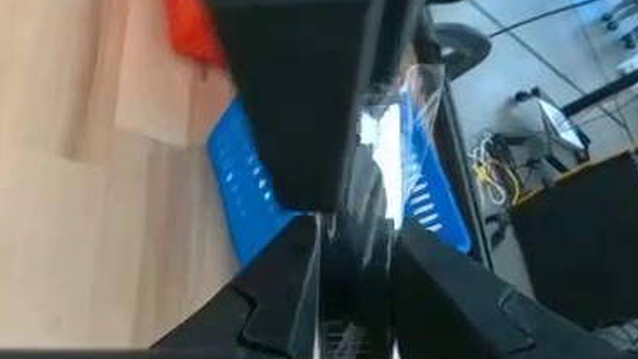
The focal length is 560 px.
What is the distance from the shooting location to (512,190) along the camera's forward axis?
2.65 metres

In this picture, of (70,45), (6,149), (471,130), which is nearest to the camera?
(6,149)

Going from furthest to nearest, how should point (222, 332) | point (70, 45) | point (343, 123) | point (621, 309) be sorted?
1. point (621, 309)
2. point (70, 45)
3. point (343, 123)
4. point (222, 332)

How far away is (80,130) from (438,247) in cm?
21.7

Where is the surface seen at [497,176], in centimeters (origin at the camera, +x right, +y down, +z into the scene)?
(82.8, -1.5, 263.4)

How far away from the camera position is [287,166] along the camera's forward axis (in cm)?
9.3

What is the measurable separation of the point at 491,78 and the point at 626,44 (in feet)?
4.84

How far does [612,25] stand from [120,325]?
4.46 metres

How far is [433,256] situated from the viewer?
0.288ft

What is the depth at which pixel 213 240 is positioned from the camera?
0.956 feet

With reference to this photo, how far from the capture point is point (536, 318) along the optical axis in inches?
2.68

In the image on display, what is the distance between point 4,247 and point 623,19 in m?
4.44

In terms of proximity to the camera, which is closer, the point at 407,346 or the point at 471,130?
the point at 407,346

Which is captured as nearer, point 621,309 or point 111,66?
point 111,66

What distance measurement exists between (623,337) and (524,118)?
49.55 inches

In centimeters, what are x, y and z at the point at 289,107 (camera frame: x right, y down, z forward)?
(-0.5, -1.1, 8.6)

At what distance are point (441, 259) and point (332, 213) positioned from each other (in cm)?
2.0

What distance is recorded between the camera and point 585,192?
230.1 centimetres

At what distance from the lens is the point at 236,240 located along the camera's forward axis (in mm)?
294

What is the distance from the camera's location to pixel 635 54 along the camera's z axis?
12.530 feet

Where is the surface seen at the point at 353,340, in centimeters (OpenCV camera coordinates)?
(0.6, 2.7, 9.7)

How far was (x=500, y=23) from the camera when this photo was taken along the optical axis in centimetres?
330.8

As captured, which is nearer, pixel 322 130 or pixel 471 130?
pixel 322 130
